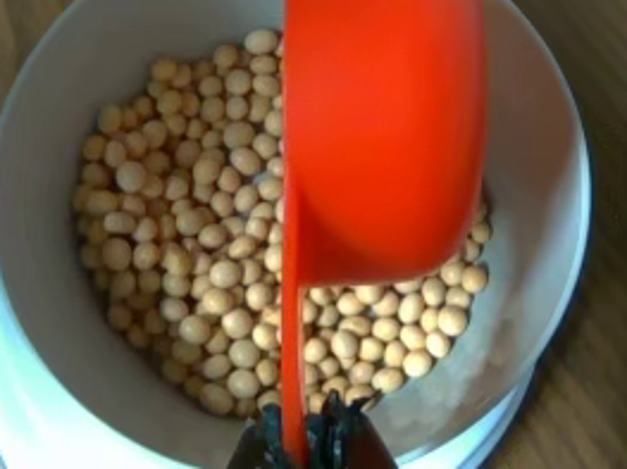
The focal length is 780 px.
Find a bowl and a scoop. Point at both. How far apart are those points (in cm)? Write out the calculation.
Bowl: pixel (179, 1), depth ≈ 18.2 cm
Scoop: pixel (385, 58), depth ≈ 10.9 cm
Difference in the image plane ≈ 4.8 cm
Depth difference = 18.2 − 10.9 = 7.3 cm
Distance = √(difference in the image plane² + depth difference²) = √(4.8² + 7.3²) = 8.7 cm
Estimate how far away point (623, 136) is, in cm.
23.7
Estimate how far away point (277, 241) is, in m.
0.182
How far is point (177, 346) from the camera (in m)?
0.178
